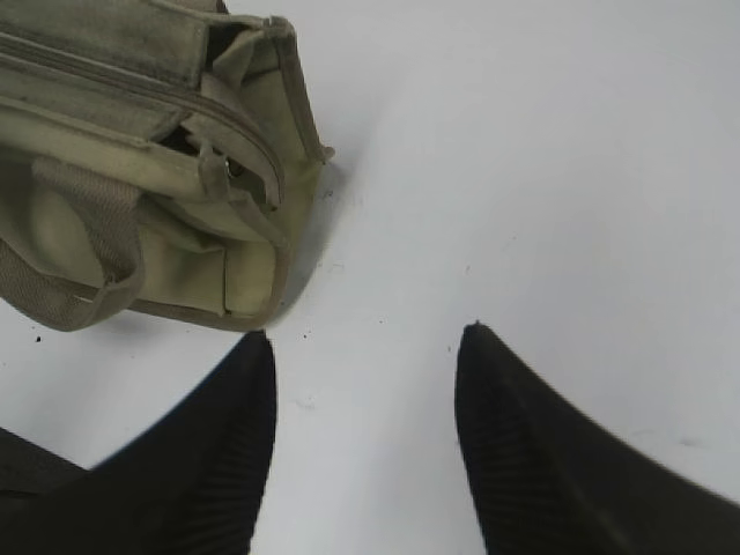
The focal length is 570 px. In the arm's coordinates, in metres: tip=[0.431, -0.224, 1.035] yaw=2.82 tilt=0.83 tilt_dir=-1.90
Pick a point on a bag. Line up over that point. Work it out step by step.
Bag: pixel (139, 126)
Where the gripper would land: (358, 457)
Offset right in the image ≈ -0.094 m
Offset up in the image ≈ 0.125 m
Image right, in the arm's axes = (cos(yaw), sin(yaw)) = (cos(2.82), sin(2.82)) = (-0.949, 0.316)
Image up, in the arm's axes = (-sin(yaw), cos(yaw)) = (-0.316, -0.949)
Move = offset right × image right + offset up × image up = -0.094 × (-0.949, 0.316) + 0.125 × (-0.316, -0.949) = (0.050, -0.148) m
New position = tip + move = (0.431, -0.224) + (0.050, -0.148) = (0.481, -0.372) m
Length of the move = √(0.050² + (-0.148)²) = 0.156 m
Lined up already (within 0.02 m)? 0.156 ≥ 0.02, so no
